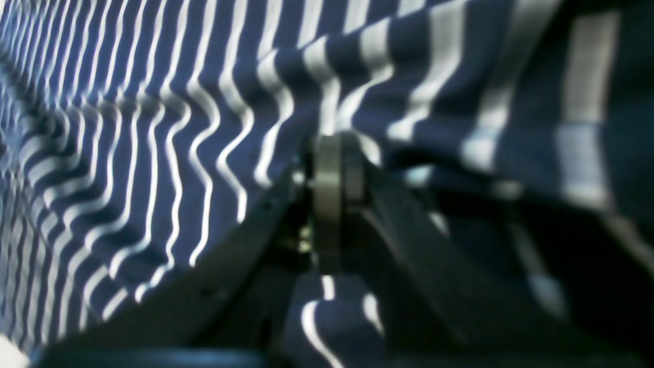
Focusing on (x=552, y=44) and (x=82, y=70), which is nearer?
(x=552, y=44)

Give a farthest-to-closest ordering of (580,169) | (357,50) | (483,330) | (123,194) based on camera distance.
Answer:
(123,194) → (357,50) → (580,169) → (483,330)

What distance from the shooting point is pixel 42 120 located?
0.313 metres

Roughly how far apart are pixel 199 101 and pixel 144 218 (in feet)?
0.276

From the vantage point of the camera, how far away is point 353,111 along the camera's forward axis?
147 millimetres

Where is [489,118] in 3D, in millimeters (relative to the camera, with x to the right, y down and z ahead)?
(60, -24, 122)

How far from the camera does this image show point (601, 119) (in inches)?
4.11

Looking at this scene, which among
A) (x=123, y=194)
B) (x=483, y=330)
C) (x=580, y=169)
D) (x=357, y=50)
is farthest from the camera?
(x=123, y=194)

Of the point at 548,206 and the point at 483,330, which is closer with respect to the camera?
the point at 483,330

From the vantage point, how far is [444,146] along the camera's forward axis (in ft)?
0.401

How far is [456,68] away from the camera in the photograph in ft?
0.409

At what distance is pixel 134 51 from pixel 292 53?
0.151 meters

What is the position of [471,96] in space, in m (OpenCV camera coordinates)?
(0.054, -0.033, 0.123)

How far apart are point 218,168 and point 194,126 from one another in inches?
1.49

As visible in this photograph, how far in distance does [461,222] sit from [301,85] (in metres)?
0.097

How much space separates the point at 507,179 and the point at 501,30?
0.176 ft

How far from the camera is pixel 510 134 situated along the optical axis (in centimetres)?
11.3

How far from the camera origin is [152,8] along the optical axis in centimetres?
23.7

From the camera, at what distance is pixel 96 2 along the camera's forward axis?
0.920ft

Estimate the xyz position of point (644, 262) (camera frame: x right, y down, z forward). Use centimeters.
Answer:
(9.4, 2.3, 9.6)

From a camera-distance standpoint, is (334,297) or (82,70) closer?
(334,297)

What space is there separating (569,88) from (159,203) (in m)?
0.218

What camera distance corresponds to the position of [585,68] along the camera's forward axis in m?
0.108
